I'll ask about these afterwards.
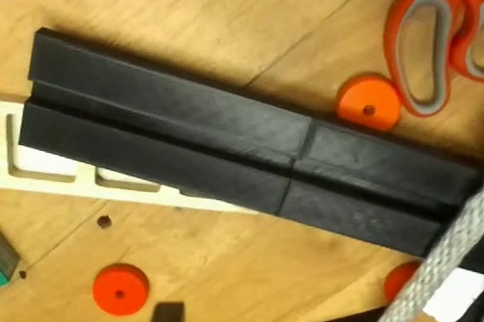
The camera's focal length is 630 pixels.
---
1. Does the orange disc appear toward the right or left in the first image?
left
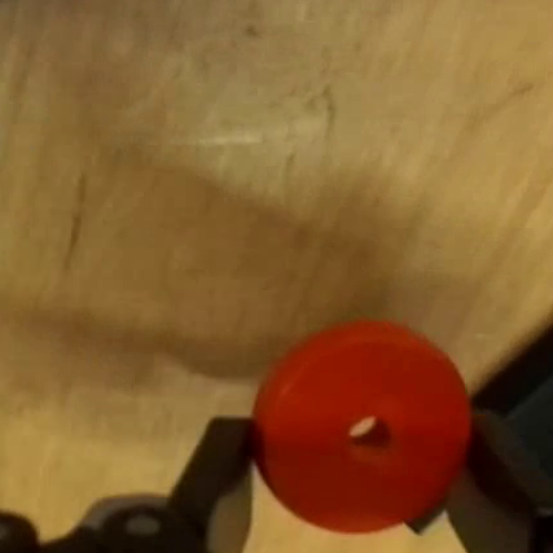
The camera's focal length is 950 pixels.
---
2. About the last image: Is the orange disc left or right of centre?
right
